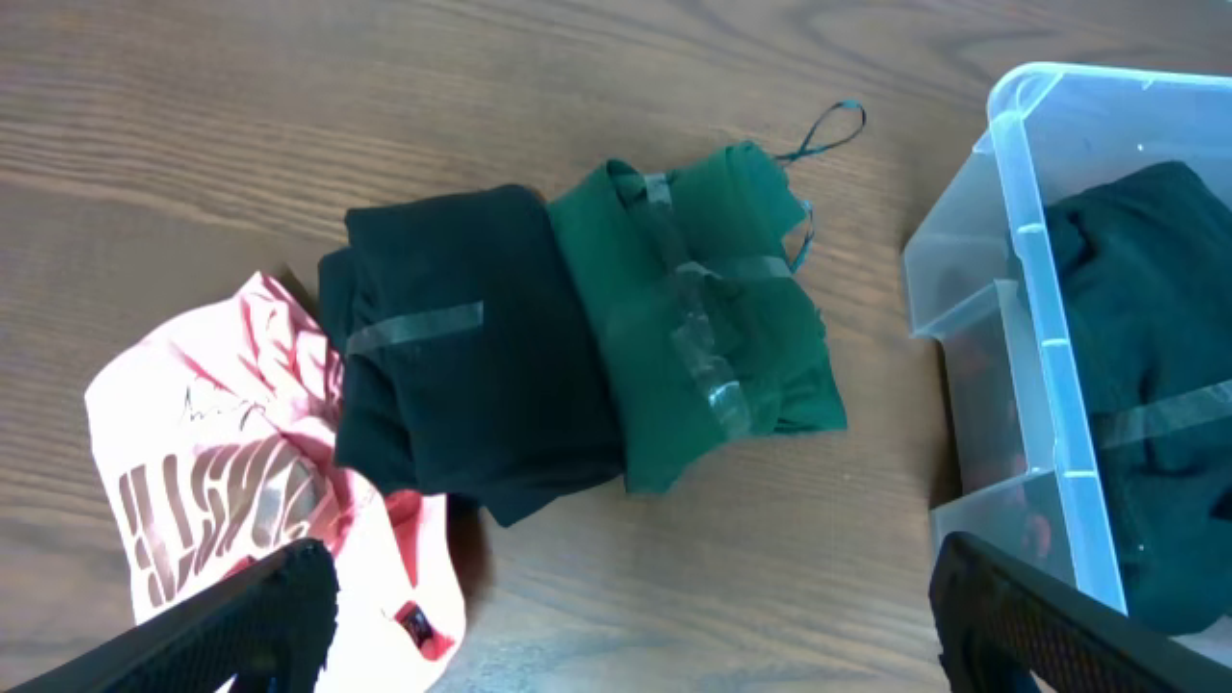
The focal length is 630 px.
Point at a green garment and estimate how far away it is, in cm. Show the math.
Location: (626, 237)
Edge pixels: (666, 177), (739, 434)
Size in pixels = √((739 - 666)² + (434 - 177)²) = 267 px
True size ≈ 14.9 cm
Depth = focal length × true size / size in pixels = 630 × 14.9 / 267 = 35.2 cm
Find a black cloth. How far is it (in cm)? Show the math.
Location: (476, 407)
Edge pixels: (346, 380), (591, 342)
Size in pixels = √((591 - 346)² + (380 - 342)²) = 248 px
True size ≈ 12.1 cm
Depth = focal length × true size / size in pixels = 630 × 12.1 / 248 = 30.7 cm
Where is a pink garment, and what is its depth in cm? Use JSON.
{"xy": [212, 403], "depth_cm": 29.4}
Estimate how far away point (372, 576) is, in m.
0.28
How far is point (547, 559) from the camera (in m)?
0.33
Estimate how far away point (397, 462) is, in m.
0.27
